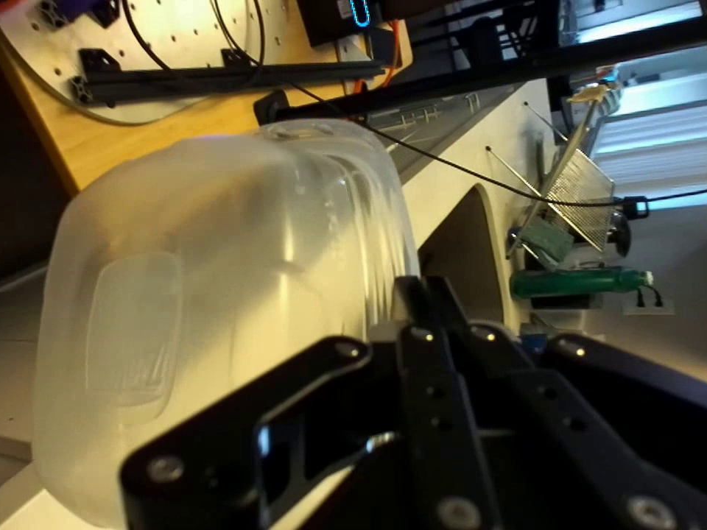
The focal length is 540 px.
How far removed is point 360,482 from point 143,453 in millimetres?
36

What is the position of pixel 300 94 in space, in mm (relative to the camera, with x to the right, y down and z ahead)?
(-78, -250, 789)

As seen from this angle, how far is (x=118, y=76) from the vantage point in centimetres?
52.0

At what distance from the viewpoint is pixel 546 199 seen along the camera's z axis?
3.926 ft

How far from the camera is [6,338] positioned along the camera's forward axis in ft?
2.329

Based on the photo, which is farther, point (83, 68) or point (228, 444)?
point (83, 68)

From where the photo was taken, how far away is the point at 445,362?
11.5cm

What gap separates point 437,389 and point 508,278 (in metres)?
1.228

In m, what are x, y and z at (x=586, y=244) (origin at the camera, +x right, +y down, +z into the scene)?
(0.539, -0.047, 1.283)

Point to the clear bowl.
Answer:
(182, 294)

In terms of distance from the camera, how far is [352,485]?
0.282 feet

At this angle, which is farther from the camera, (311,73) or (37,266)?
(37,266)

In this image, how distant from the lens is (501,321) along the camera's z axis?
1.265m

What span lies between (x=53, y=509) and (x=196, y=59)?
1.569 feet

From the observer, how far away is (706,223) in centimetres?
182.4

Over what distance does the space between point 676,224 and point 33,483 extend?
2033 millimetres

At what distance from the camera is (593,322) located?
1445 mm

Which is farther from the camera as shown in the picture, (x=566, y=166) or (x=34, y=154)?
(x=566, y=166)
